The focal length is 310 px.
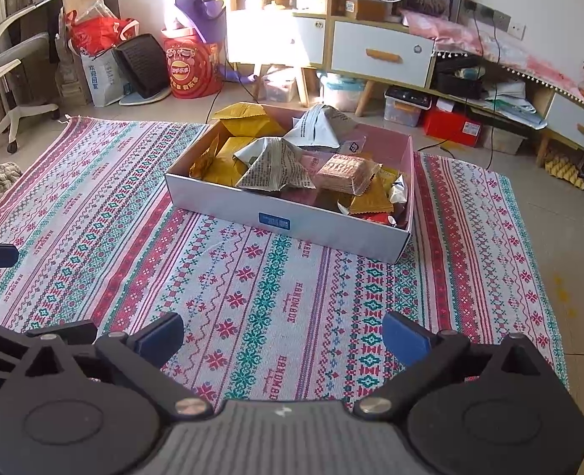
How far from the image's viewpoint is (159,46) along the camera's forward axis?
1290mm

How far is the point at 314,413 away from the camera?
53 mm

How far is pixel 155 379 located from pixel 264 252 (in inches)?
9.41

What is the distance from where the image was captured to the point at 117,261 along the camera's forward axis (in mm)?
290

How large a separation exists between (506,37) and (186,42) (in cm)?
138.6

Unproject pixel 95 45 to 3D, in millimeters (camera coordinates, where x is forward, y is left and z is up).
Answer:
(1079, 943, 939)

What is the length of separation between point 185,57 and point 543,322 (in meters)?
1.468

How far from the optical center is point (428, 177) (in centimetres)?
40.4

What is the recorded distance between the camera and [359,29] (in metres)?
0.919

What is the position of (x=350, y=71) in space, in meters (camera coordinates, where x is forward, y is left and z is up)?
(1.056, -0.223, 0.630)

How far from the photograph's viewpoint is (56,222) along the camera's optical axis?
320mm

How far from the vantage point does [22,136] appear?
46.32 inches

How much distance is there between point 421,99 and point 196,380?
1226 mm

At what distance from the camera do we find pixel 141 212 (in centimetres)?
34.0

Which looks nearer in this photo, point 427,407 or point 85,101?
point 427,407

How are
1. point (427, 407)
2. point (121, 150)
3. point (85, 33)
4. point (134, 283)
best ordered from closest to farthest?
point (427, 407) < point (134, 283) < point (121, 150) < point (85, 33)

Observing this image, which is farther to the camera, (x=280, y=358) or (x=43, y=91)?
(x=43, y=91)

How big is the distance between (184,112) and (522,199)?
140.7 centimetres

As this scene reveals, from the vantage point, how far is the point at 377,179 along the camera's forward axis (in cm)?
31.0

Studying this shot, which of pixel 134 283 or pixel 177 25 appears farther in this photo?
pixel 177 25

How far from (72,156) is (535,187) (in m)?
1.500

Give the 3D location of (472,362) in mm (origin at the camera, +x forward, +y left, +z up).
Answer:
(71, -50, -34)

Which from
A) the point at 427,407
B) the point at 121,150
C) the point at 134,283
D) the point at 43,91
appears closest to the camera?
the point at 427,407
